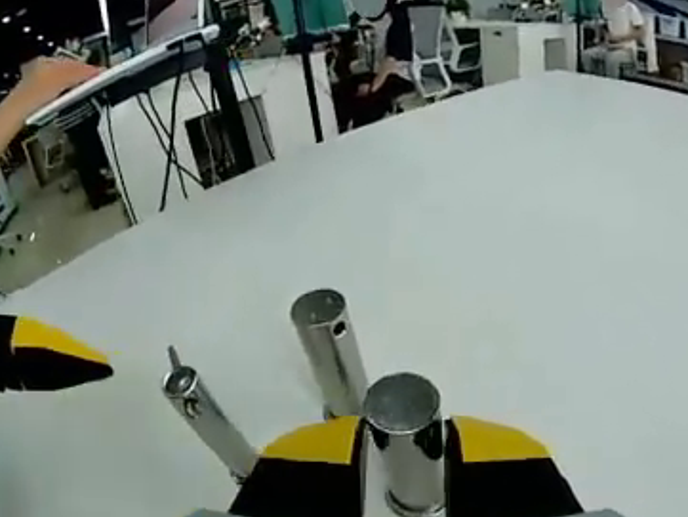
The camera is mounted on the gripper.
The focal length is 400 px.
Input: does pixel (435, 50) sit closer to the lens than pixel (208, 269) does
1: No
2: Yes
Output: 1: No
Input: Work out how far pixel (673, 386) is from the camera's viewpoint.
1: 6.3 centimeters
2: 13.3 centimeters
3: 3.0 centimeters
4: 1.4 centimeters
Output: 2: 13.3 centimeters
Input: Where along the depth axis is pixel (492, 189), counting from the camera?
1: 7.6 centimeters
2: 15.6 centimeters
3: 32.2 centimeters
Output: 3: 32.2 centimeters
